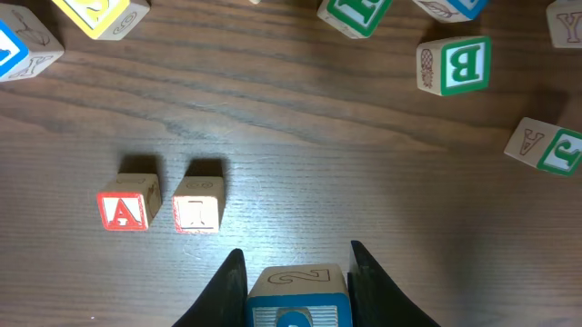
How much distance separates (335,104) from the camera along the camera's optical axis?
0.682 feet

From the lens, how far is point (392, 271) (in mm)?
269

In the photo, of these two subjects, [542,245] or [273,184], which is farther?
[542,245]

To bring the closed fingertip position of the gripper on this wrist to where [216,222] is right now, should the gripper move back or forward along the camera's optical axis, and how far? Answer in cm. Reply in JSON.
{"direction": "forward", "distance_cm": 10.8}

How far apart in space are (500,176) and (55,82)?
1.100ft

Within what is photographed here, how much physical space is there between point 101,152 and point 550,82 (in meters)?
0.328

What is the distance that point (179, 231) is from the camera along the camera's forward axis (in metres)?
0.203

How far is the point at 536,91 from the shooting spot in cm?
21.4

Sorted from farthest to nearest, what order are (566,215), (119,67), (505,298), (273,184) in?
1. (505,298)
2. (566,215)
3. (273,184)
4. (119,67)

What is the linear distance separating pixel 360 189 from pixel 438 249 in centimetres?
10.1

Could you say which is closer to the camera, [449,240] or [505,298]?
[449,240]

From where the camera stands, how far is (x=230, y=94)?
0.200 m

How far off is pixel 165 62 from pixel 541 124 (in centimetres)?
26.2

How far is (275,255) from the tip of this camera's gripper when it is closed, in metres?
0.165

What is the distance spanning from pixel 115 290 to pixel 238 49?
0.755ft

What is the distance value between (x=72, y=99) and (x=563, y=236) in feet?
1.369

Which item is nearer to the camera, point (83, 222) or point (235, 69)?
point (235, 69)

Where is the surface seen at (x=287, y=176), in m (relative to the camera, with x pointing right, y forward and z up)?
(0.000, 0.226, -0.011)

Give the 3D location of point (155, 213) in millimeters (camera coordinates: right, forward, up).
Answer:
(-96, 214, -37)

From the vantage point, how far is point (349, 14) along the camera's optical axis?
159 millimetres

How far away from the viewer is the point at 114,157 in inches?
8.31

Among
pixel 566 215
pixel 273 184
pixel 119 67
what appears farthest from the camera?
pixel 566 215

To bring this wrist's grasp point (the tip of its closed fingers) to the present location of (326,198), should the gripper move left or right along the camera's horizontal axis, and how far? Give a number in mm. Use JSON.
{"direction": "right", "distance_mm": 31}

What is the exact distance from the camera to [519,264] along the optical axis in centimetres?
27.8

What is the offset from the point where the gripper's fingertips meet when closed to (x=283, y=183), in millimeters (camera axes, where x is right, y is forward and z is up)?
(-3, 133, 18)

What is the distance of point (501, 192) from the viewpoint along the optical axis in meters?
0.245

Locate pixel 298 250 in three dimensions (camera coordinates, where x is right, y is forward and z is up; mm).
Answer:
(9, 253, -76)
